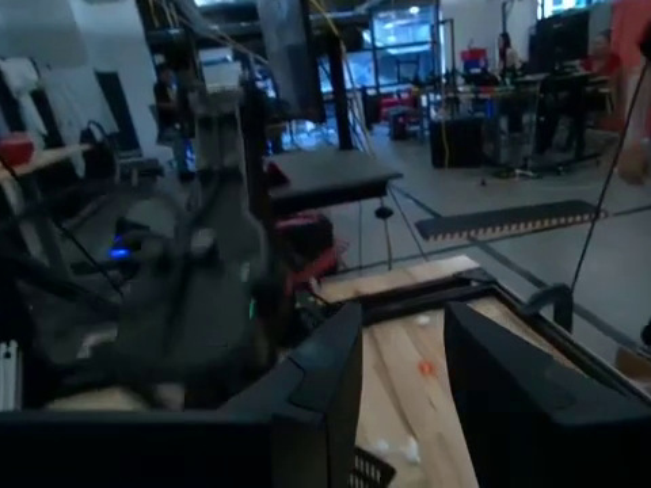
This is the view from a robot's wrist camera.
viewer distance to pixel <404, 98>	5.65m.
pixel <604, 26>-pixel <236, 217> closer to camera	Pixel <236, 217>.
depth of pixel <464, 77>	5.27m.
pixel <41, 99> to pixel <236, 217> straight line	5.02m.
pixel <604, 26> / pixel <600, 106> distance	0.78m.
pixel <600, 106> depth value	4.40m.
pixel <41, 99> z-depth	4.40m.
